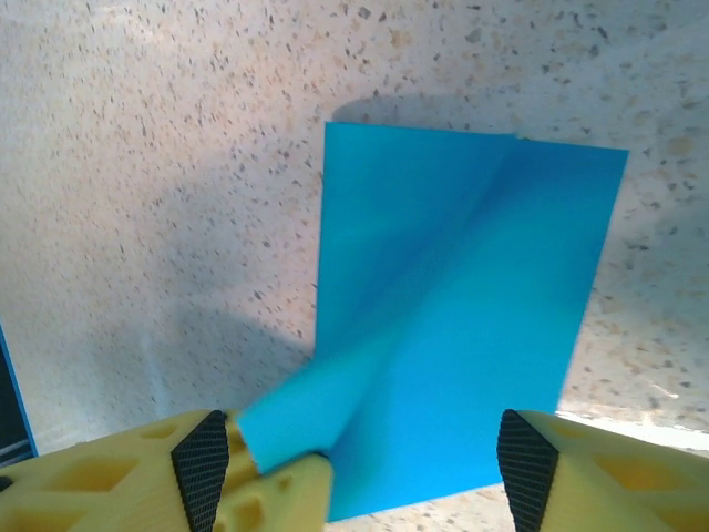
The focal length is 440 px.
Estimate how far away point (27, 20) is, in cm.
30.4
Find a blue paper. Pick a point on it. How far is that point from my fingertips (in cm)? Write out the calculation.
Where the fingertips would meet: pixel (362, 431), depth ≈ 9.3 cm
Blue paper: pixel (461, 243), depth ≈ 13.1 cm
Forward = object depth - fingertip depth = 13.1 - 9.3 = 3.8 cm
Right of the fingertips ≈ 3.0 cm
Down from the fingertips ≈ -4.3 cm
Distance = √(forward² + right² + down²) = √(3.8² + 3.0² + (-4.3)²) = 6.5 cm
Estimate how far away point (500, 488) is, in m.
0.143
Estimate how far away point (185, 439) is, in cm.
7.4
